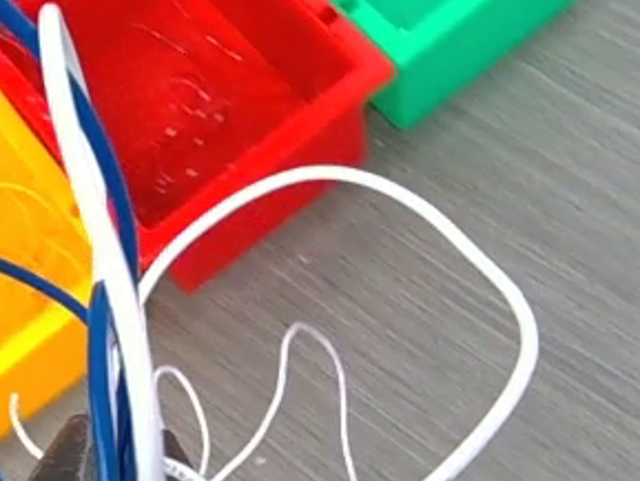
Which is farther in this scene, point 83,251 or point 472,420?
point 83,251

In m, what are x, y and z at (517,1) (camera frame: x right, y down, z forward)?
(0.077, -0.096, 0.423)

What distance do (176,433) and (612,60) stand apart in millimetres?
251

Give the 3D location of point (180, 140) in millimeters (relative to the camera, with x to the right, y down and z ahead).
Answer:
(-67, -47, 456)

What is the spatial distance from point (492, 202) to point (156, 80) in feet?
0.550

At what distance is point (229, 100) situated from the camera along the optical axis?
462 mm

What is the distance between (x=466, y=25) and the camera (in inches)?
15.22

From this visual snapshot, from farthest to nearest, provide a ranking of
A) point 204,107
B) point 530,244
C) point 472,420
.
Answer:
point 204,107, point 530,244, point 472,420

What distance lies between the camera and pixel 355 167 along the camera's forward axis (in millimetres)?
446

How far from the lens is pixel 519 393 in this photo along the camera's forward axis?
0.404m

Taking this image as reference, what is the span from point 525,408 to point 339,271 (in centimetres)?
9.6

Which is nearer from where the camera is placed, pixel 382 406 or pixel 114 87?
pixel 382 406

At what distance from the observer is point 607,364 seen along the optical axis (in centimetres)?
40.8

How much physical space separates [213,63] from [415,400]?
18.8cm

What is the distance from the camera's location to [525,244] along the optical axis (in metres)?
0.429

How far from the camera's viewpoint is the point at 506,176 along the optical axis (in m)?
0.442

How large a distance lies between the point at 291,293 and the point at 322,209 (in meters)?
0.042

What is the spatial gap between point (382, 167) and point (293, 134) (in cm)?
8.9

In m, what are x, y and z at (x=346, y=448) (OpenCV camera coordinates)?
(0.010, 0.086, 0.399)

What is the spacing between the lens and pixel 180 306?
1.406 feet

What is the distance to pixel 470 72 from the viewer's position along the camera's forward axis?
17.71 inches

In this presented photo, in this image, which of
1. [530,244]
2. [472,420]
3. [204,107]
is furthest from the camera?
[204,107]

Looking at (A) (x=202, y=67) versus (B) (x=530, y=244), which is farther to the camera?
(A) (x=202, y=67)
